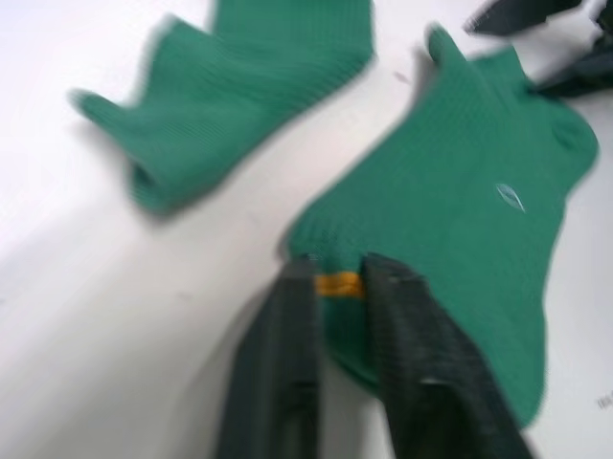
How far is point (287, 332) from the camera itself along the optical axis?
6.7 centimetres

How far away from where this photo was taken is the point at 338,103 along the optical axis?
162 mm

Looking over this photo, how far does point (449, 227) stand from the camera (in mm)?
126

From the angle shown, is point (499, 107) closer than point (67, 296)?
No

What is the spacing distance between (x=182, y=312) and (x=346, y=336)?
0.147ft

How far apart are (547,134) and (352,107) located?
94 mm

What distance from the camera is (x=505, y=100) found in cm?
17.5

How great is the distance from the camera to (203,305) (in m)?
0.104

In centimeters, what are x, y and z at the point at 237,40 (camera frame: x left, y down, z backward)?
(2.7, -7.5, -15.0)

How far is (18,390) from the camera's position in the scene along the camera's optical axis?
8.7 centimetres

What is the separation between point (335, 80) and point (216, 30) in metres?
0.053

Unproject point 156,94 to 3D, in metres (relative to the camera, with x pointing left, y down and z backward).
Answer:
(0.050, -0.045, -0.126)

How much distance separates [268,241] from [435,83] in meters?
0.108

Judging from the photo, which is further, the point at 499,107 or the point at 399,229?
the point at 499,107

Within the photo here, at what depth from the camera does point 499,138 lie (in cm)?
16.0

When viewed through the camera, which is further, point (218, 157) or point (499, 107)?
point (499, 107)

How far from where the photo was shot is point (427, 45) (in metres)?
0.196

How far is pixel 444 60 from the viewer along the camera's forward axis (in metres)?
0.178

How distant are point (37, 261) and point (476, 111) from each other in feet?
0.554

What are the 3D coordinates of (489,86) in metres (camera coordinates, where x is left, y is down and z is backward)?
(-0.086, -0.067, -0.175)

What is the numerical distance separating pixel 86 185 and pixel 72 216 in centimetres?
1.0
